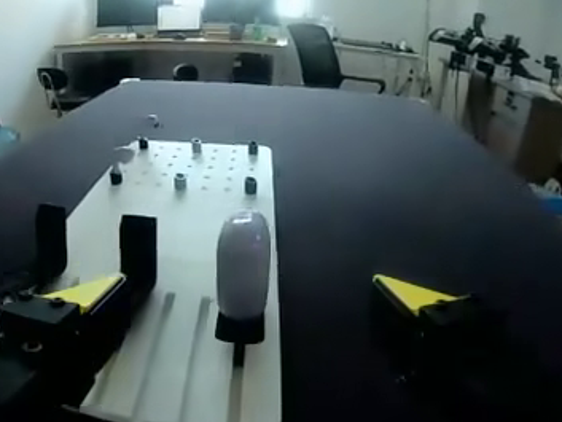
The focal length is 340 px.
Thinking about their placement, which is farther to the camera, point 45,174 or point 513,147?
point 513,147

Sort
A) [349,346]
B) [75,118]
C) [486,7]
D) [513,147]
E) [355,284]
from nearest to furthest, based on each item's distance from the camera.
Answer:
1. [349,346]
2. [355,284]
3. [75,118]
4. [513,147]
5. [486,7]

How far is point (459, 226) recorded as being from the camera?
26.8 centimetres

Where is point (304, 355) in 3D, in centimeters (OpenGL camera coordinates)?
(1.3, -7.4, -16.0)

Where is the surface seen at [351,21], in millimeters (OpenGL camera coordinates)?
(646, 1604, -2524)

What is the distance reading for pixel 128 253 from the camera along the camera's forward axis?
0.167 meters

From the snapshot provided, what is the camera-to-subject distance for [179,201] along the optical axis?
258 mm

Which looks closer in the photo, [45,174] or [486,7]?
[45,174]

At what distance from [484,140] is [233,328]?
7.029ft

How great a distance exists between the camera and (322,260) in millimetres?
226

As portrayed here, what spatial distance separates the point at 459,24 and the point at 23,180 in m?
3.307

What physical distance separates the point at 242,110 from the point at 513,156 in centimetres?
163.1

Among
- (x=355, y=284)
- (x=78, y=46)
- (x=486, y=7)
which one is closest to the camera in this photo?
(x=355, y=284)

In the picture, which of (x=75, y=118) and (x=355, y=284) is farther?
(x=75, y=118)

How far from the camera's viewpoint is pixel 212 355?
0.148 m

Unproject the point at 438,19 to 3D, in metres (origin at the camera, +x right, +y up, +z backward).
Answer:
(1.513, 1.671, -2.475)

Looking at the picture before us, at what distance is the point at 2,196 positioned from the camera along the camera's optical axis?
23.6 cm

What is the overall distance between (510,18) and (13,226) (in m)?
3.375

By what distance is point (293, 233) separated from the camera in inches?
9.79

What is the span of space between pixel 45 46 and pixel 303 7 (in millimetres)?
2144

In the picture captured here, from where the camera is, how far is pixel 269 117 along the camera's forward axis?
486mm

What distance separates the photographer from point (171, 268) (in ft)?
0.639

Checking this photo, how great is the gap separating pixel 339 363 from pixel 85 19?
3.188 metres
